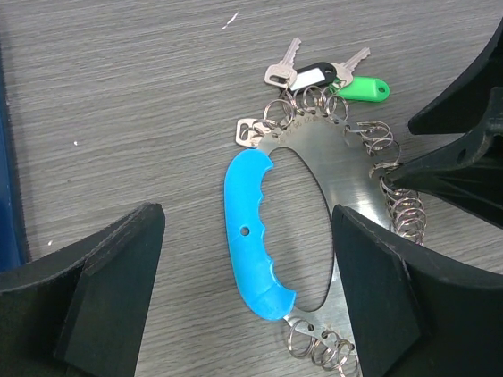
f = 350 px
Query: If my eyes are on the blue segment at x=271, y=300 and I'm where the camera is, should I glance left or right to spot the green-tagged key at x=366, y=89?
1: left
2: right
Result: 2
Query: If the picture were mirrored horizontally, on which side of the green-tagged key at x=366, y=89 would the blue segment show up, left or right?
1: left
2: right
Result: 2
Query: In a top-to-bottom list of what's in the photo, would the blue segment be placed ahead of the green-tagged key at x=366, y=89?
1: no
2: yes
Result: 1
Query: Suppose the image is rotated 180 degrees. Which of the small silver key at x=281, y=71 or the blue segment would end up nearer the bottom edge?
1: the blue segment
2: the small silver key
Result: 2
